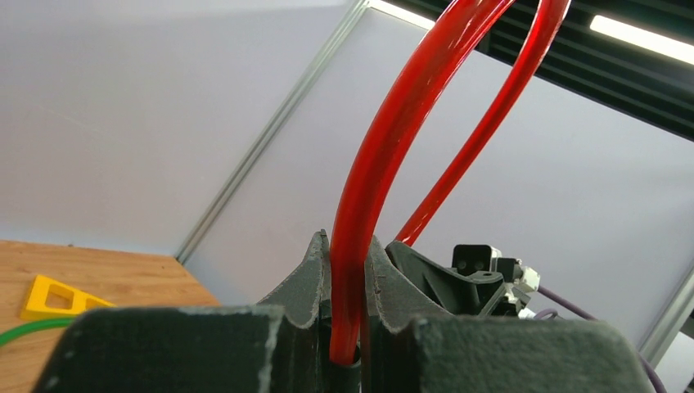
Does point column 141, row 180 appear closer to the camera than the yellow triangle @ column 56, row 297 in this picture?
no
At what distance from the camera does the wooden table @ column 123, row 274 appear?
about 73.3 cm
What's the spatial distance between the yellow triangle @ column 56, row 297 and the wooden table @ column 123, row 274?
about 18.1 cm
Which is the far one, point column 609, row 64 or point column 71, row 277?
point column 609, row 64
